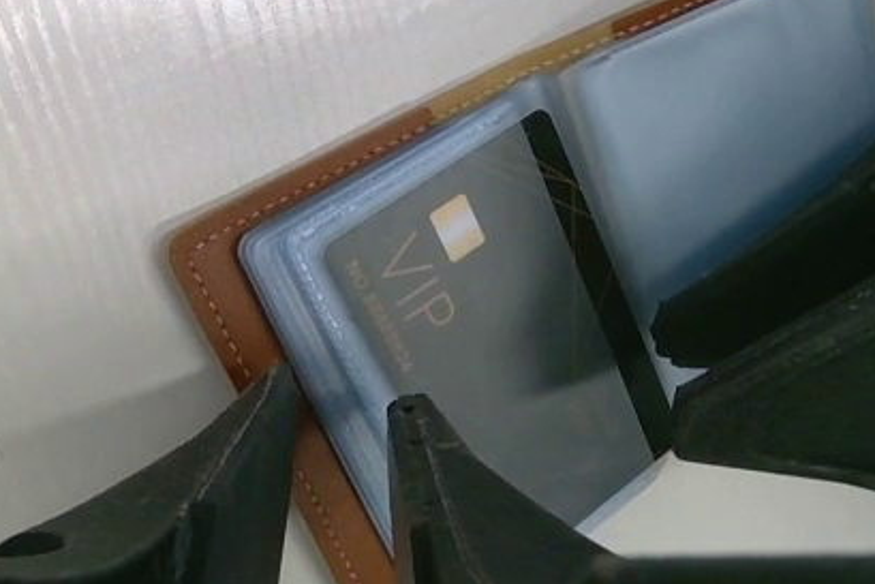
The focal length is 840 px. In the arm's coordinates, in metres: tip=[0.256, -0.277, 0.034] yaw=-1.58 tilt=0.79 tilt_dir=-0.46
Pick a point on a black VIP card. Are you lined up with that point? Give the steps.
Black VIP card: pixel (488, 309)
Spot straight below the gripper: (315, 399)
Offset right in the image ~ 0.035 m
Offset up in the image ~ 0.015 m
Image right, in the arm's axes = (cos(yaw), sin(yaw)) = (cos(-1.58), sin(-1.58)) = (-0.009, -1.000)
Image up, in the arm's axes = (-sin(yaw), cos(yaw)) = (1.000, -0.009)
Move = offset right * image right + offset up * image up = 0.035 * (-0.009, -1.000) + 0.015 * (1.000, -0.009) = (0.015, -0.035) m
Goal = tip + move = (0.256, -0.277) + (0.015, -0.035) = (0.271, -0.312) m
Distance to move = sqrt(0.015**2 + (-0.035)**2) = 0.038 m
Lined up (within 0.02 m)? 0.038 >= 0.02, so no
